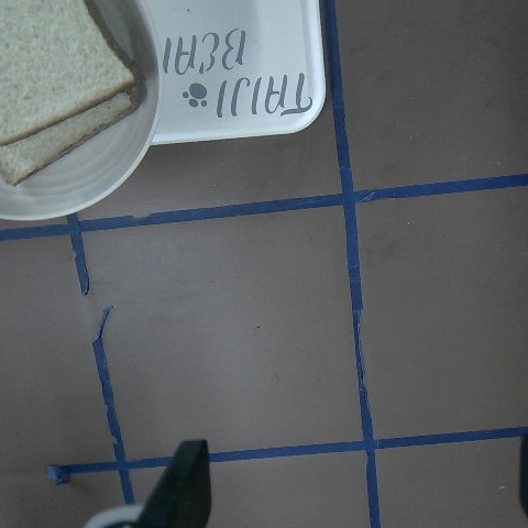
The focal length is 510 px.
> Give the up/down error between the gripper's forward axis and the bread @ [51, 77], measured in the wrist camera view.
159 mm up
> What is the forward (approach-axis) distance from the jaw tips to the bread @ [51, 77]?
~170 mm
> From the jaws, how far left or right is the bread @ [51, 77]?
181 mm to the left
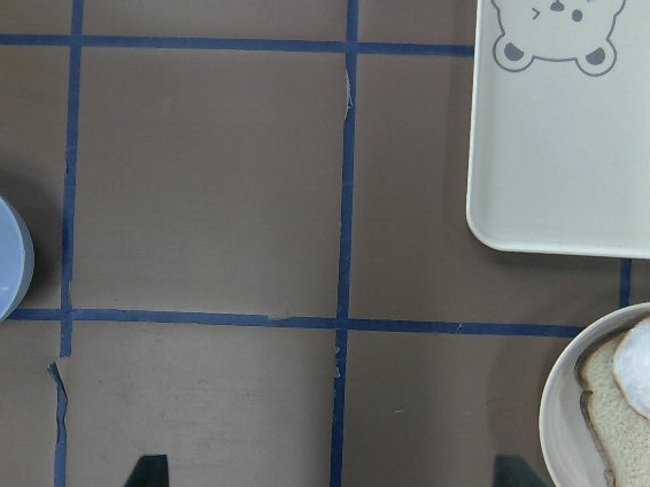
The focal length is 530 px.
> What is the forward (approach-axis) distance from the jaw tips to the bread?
~270 mm
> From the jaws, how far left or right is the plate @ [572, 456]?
231 mm to the right
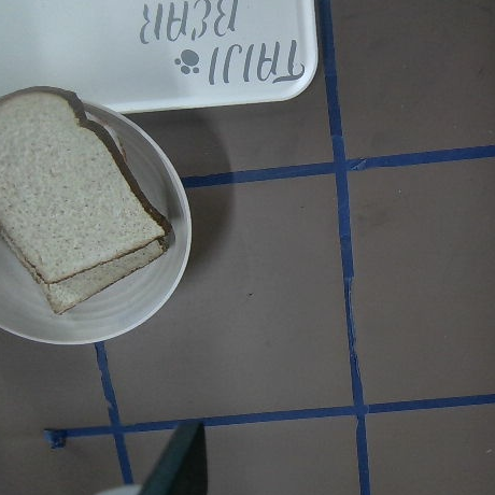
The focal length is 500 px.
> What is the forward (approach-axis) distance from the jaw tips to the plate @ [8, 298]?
~278 mm
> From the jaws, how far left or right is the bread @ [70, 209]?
188 mm to the left
